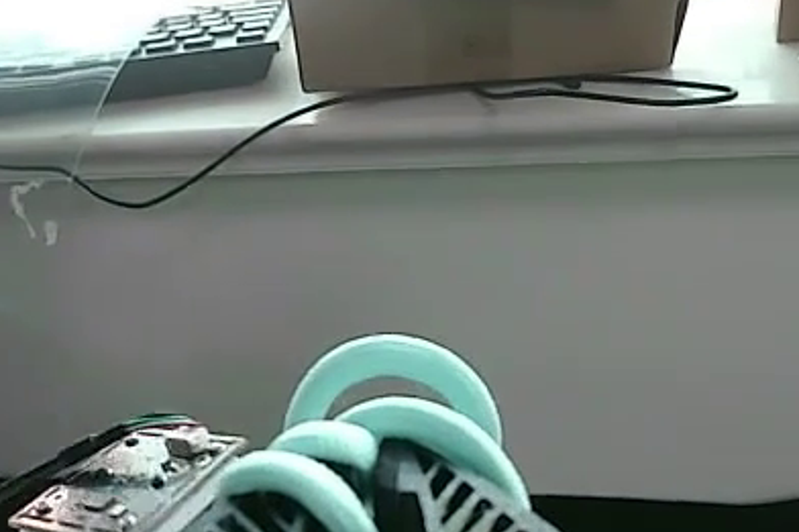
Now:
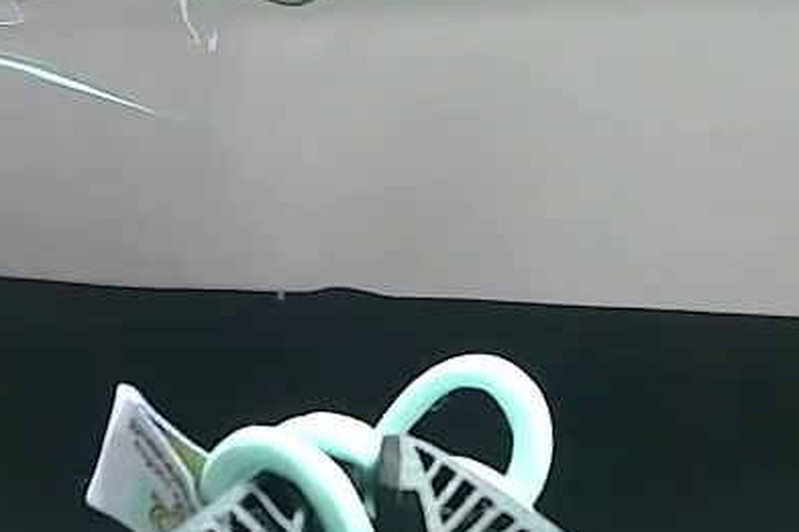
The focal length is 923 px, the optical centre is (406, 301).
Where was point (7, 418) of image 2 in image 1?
out of view
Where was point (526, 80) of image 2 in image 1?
[358, 279]
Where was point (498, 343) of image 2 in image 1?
hidden
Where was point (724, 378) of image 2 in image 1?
out of view
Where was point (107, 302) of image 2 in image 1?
out of view
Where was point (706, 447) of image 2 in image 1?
out of view
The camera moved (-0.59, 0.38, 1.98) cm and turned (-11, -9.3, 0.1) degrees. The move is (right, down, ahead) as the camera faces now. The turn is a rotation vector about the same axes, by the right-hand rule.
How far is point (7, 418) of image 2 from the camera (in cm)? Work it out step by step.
In image 1: out of view, so can't triangulate
Depth: about 57.1 cm
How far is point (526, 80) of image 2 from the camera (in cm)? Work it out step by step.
In image 1: (358, 279)
Lens distortion: small
Corrected for the turn = (358, 279) rotated by (11, 9.3, -0.1) degrees = (509, 98)
Shift in y = 98 - 80 = 18 px
Pixels from centre = 98 - 301 = -203 px
Depth = (focal length * move down - pixels from centre * move ahead) / shift = (923 * 0.38 - (-203) * 1.98) / 18 = (350.74 - (-401.94)) / 18 = 752.68 / 18 = 41.8 cm
